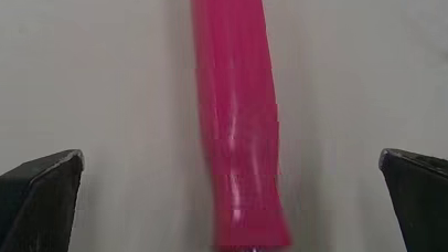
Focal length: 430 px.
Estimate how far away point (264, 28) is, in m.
0.125
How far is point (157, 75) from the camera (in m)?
0.134
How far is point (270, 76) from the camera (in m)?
0.120
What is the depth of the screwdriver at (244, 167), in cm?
10.9
